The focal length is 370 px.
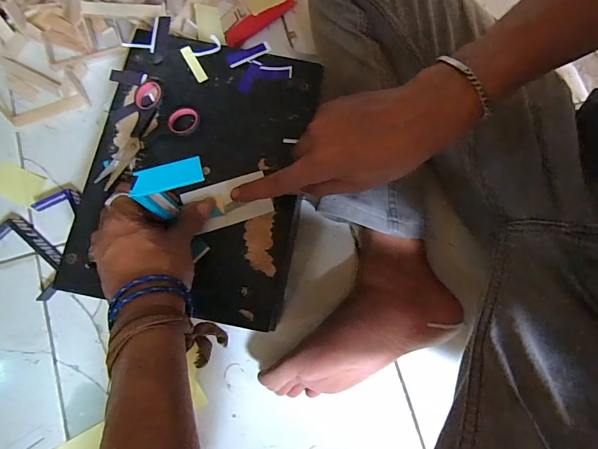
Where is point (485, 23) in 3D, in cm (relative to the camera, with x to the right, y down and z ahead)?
(21.0, -22.6, 41.7)

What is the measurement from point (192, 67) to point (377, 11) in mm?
219

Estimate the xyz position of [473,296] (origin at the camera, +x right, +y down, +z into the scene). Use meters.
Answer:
(0.213, 0.087, 0.451)

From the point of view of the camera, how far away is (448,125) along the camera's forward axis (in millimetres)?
276

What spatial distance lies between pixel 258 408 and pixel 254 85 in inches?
14.63

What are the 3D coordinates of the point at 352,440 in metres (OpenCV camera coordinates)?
(0.064, 0.258, 0.444)

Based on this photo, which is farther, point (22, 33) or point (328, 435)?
point (22, 33)

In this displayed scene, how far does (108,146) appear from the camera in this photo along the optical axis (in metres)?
0.36

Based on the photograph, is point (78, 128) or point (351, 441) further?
point (78, 128)

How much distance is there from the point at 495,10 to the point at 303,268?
1.604ft

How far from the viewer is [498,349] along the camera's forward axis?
0.29 m

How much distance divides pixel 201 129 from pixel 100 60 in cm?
26.6

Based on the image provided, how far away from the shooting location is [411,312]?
40.6 centimetres

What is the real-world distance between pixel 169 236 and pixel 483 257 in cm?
37.1

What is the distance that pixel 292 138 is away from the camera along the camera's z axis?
0.37 m

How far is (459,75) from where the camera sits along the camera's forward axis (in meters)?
0.26

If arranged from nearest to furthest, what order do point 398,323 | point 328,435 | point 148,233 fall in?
point 148,233 < point 398,323 < point 328,435

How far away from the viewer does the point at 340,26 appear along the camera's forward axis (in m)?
0.44

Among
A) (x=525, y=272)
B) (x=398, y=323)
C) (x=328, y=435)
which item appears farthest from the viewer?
(x=328, y=435)

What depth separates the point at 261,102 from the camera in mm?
380

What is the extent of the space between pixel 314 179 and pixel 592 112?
0.28m

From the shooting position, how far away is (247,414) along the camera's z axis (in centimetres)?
44.5

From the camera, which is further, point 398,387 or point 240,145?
point 398,387
